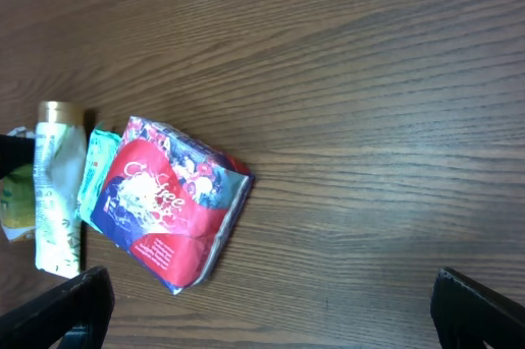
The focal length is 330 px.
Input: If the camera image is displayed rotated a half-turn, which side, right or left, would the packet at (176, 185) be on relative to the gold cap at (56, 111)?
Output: left
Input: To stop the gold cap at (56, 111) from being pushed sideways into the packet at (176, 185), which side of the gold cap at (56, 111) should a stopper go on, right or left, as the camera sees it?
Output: right
